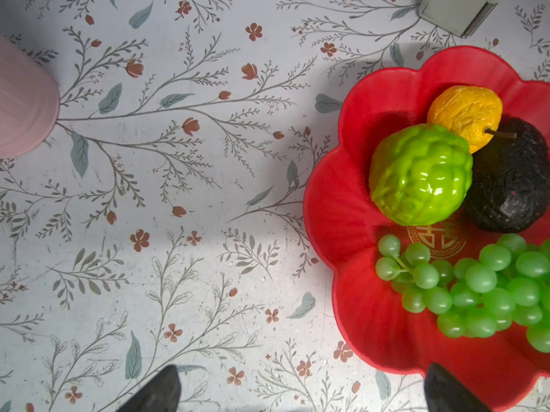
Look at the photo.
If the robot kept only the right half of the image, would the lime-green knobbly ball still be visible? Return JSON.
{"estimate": "yes"}
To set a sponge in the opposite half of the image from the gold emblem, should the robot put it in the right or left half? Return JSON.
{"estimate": "left"}
